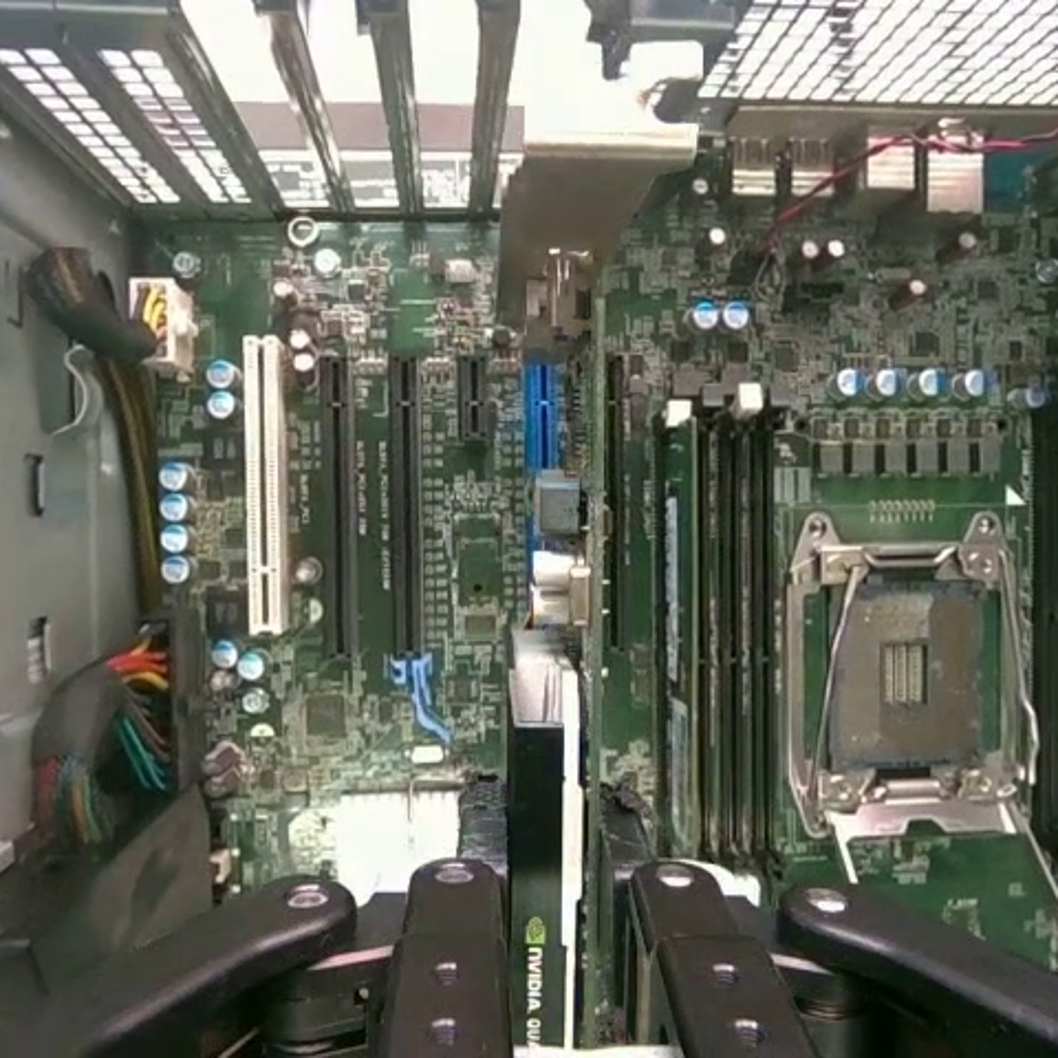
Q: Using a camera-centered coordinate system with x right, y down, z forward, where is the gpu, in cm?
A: [0.4, 5.1, 12.9]
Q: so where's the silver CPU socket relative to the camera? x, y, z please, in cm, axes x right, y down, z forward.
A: [12.6, 4.6, 27.4]
